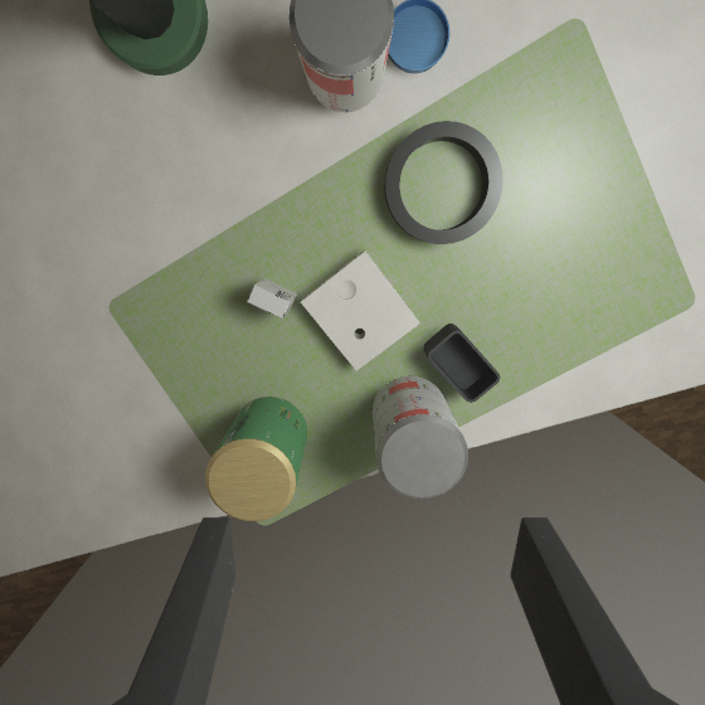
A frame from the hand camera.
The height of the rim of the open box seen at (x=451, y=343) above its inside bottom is 0.030 m.
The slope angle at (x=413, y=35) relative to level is 0 deg.
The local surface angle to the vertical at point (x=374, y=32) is 90 deg.
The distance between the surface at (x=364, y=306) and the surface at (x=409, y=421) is 0.120 m.
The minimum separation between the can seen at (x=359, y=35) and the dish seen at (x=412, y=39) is 0.004 m.
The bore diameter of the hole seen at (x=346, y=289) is 0.018 m.
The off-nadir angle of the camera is 14 deg.
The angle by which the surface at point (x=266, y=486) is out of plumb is 90 deg.
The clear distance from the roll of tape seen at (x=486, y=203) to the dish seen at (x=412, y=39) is 0.043 m.
